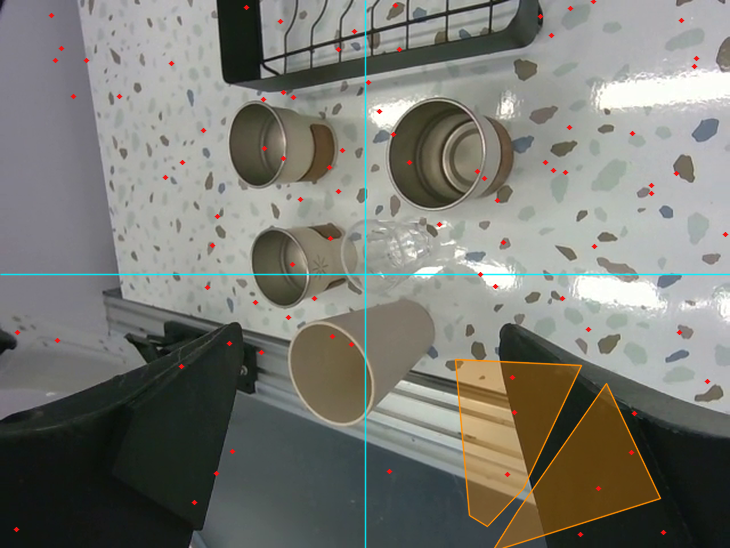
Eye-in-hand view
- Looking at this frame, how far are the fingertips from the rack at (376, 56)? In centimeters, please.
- About 27.1 cm from the rack at (376, 56).
